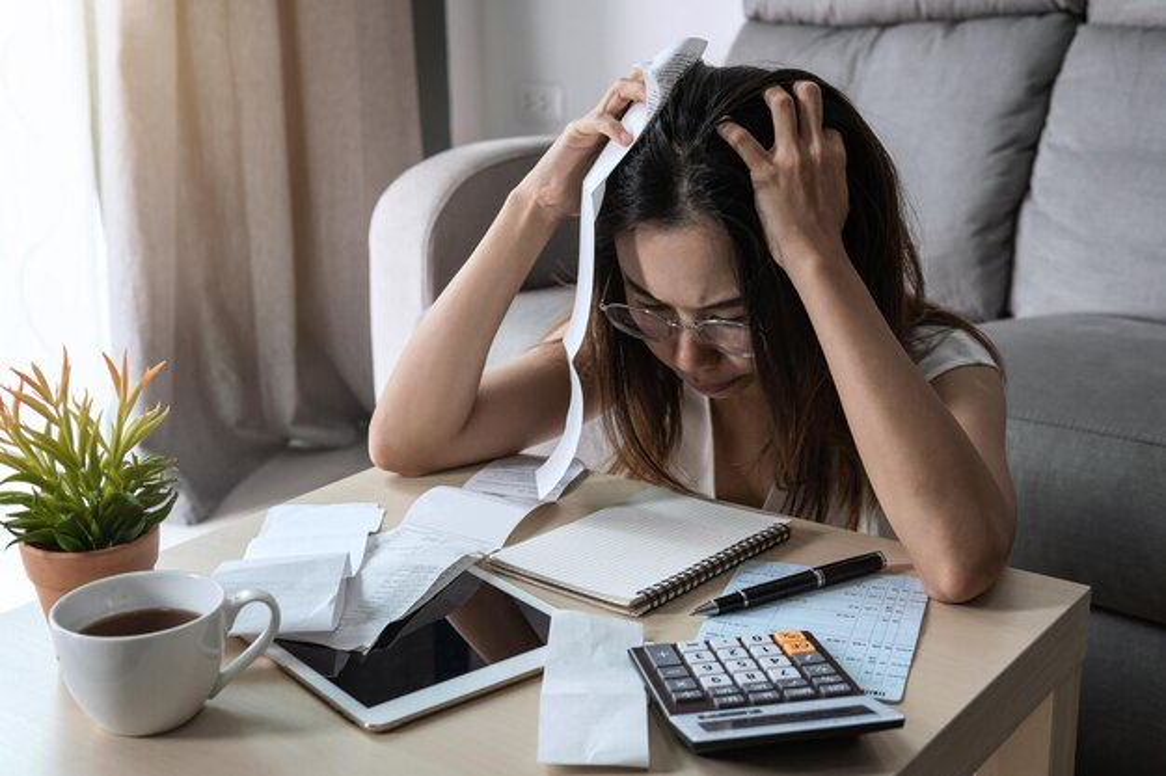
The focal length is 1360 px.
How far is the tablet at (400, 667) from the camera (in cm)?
86.5
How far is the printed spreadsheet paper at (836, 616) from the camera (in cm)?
90.1
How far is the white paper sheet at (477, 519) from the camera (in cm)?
109.7
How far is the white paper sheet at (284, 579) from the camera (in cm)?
93.4
